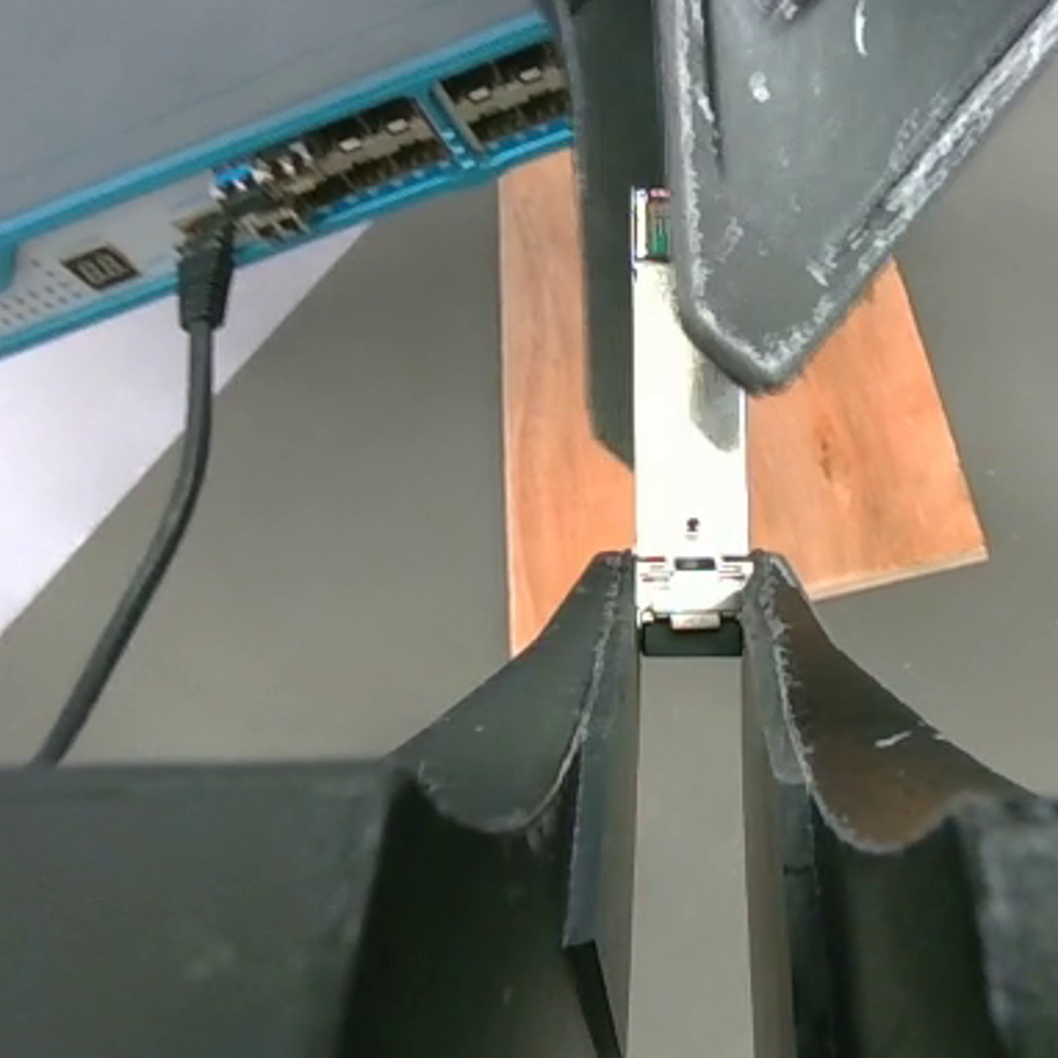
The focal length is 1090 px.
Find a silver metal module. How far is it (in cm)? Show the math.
Location: (691, 480)
Endpoints: (636, 410), (744, 409)
Size in pixels = √((744 - 636)² + (410 - 409)²) = 108 px
Real size ≈ 1.4 cm
Distance = focal length · real size / size in pixels = 1090 · 1.4 / 108 = 14.1 cm
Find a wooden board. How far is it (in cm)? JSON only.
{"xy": [857, 480], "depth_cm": 50.6}
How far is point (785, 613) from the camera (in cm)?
11.8
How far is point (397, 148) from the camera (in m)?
0.293
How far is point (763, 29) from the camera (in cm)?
10.6
